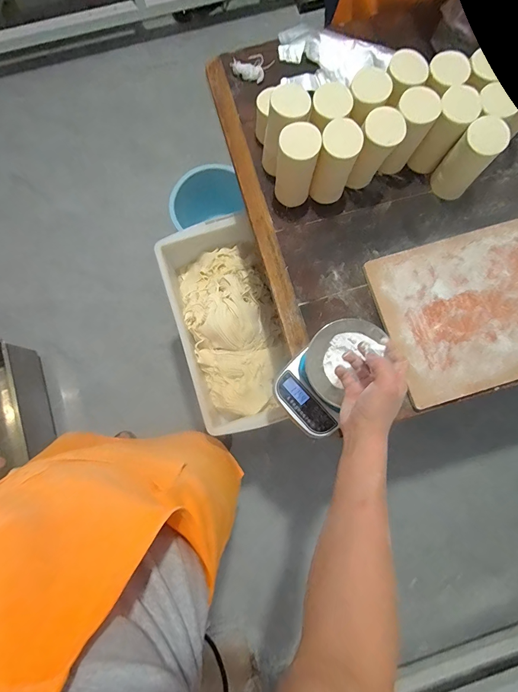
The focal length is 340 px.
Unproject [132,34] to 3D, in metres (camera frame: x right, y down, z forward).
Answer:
(-0.616, -1.514, 1.674)

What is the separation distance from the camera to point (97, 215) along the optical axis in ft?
5.282

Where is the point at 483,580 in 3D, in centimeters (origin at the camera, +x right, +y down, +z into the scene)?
(83.5, 86.8, 127.6)

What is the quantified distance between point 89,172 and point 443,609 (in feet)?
7.586

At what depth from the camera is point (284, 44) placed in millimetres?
774

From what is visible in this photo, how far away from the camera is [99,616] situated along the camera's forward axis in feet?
0.713

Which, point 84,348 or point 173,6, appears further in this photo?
point 173,6

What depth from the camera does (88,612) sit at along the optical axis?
218 mm

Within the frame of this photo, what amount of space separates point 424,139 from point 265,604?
1479 millimetres

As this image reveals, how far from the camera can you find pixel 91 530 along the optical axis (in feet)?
0.975

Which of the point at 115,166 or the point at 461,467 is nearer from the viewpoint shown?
the point at 461,467

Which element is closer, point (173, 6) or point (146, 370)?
point (146, 370)

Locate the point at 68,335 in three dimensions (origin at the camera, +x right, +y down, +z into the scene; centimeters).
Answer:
(-82.0, -4.5, 148.0)

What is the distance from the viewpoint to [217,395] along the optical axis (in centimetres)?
88.2

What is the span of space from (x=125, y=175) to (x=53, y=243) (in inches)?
18.13

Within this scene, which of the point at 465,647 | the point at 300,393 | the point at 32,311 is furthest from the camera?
the point at 32,311

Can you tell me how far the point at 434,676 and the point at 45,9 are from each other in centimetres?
296.0

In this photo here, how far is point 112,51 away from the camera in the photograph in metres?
1.682

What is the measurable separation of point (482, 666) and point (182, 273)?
1511 millimetres

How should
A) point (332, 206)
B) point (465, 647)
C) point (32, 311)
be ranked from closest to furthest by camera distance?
point (332, 206) < point (465, 647) < point (32, 311)

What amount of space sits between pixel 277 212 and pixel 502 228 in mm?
458

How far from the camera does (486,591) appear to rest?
1274mm

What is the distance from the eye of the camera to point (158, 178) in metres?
1.613
